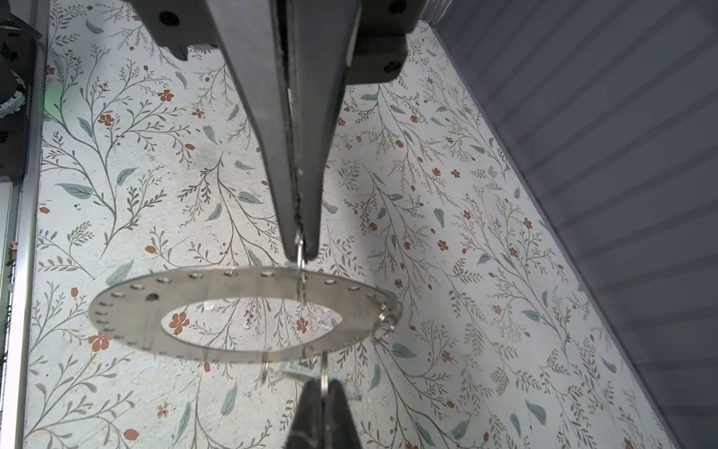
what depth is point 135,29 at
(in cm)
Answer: It's 40.7 cm away.
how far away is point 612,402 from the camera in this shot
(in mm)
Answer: Somewhere near 470 mm.
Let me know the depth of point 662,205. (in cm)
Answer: Depth: 49.5 cm.
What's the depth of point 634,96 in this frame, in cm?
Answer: About 50.4 cm.
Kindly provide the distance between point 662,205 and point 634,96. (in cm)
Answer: Around 15.2 cm, point to point.
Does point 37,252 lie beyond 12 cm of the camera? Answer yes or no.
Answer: yes
